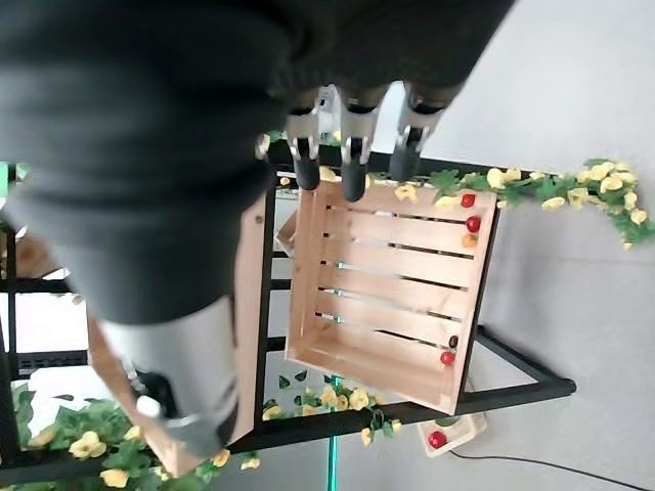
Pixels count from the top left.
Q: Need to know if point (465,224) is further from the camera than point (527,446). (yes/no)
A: no
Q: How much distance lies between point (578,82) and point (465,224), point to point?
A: ~47.4 centimeters
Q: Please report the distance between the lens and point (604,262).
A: ~67.0 centimeters
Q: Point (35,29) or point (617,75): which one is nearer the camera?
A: point (35,29)
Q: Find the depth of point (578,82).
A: ~74.7 centimeters
